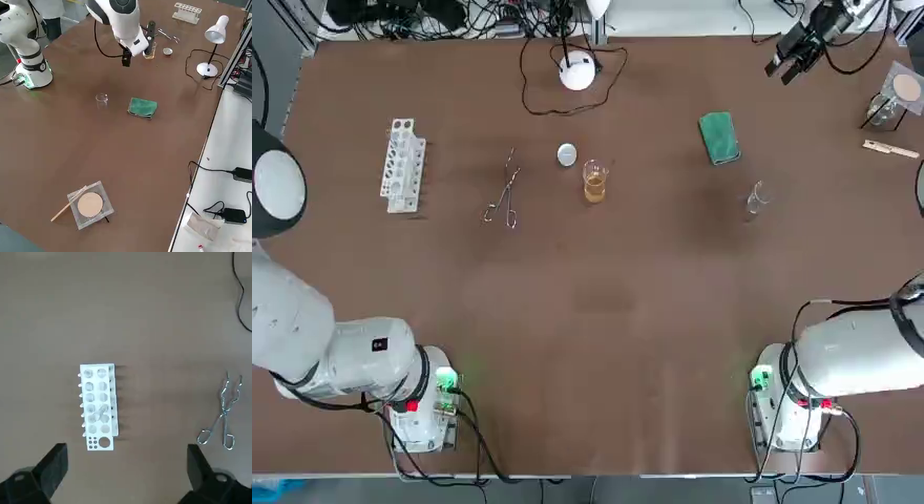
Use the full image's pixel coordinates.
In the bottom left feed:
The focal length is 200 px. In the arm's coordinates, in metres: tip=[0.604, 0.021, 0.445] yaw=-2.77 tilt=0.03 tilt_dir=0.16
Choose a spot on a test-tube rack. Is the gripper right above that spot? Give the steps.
Test-tube rack: pixel (98, 406)
Where the gripper would land: (143, 379)
Offset right in the image ≈ -0.111 m
Offset up in the image ≈ -0.059 m
Image right, in the arm's axes = (cos(yaw), sin(yaw)) = (cos(-2.77), sin(-2.77)) = (-0.932, -0.363)
Image up, in the arm's axes = (-sin(yaw), cos(yaw)) = (0.363, -0.932)
Move = offset right · image right + offset up · image up = -0.111 · (-0.932, -0.363) + (-0.059) · (0.363, -0.932) = (0.082, 0.095) m
Goal = tip + move = (0.604, 0.021) + (0.082, 0.095) = (0.686, 0.116) m
Distance to move = √(0.082² + 0.095²) = 0.125 m
Lined up (within 0.02 m)? 0.125 ≥ 0.02, so no
